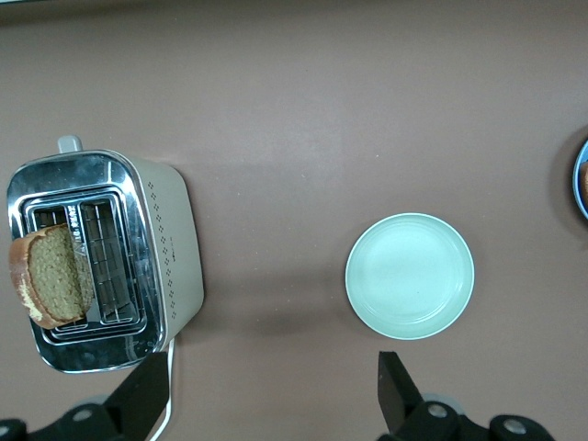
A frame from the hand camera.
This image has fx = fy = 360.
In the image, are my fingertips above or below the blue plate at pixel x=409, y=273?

The fingertips appear below the blue plate at pixel x=409, y=273 in the image.

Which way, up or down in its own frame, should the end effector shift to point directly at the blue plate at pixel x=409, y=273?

It's down in the gripper's frame.

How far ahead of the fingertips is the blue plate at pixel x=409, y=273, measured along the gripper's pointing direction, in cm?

Around 39.7 cm to go.

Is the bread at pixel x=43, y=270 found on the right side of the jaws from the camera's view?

No.

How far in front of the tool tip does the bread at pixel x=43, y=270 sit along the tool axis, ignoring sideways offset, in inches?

Around 7.7 in to go.

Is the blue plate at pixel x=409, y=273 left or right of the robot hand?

Right, no doubt.

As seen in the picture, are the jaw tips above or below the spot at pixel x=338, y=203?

In the picture, the jaw tips are below the spot at pixel x=338, y=203.

